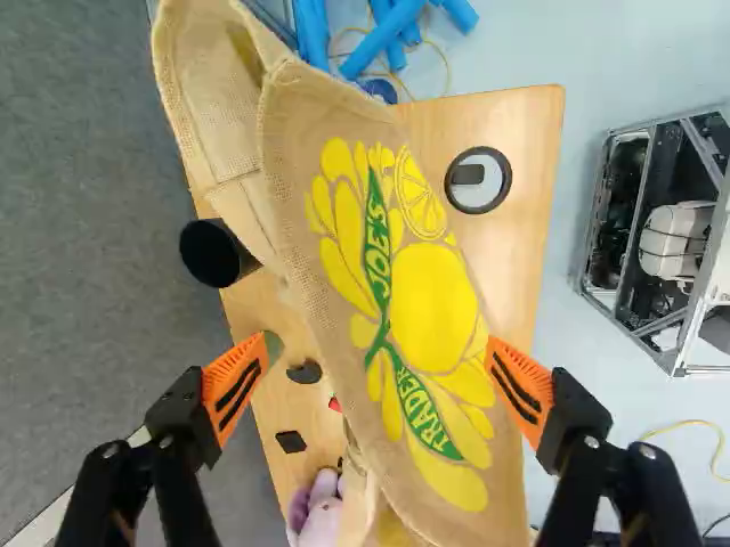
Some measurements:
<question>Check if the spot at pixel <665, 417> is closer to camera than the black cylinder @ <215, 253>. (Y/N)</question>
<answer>N</answer>
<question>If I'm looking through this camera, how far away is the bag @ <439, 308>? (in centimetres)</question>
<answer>35.8 cm</answer>
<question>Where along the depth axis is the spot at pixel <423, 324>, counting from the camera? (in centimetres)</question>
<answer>33.3 cm</answer>
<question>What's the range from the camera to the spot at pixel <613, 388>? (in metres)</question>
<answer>1.165 m</answer>
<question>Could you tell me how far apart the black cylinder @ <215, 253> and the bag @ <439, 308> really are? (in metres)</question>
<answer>0.322 m</answer>
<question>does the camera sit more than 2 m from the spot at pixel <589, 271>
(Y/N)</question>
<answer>N</answer>
